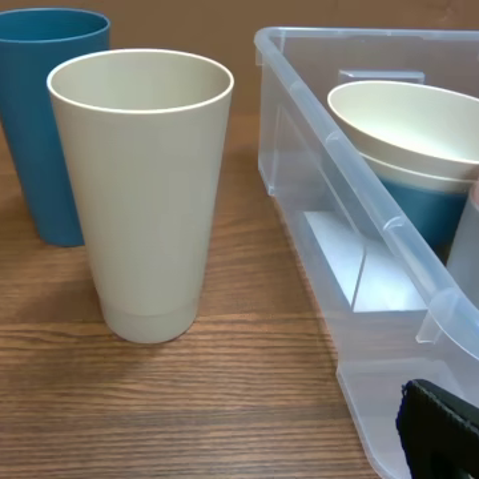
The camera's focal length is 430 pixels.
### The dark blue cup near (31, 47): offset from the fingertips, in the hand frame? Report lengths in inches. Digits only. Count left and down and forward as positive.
[3.7, -2.5, 8.2]

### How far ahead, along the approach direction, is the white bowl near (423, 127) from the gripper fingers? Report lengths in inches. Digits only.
13.9

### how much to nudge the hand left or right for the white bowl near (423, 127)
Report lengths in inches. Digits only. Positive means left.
-8.9

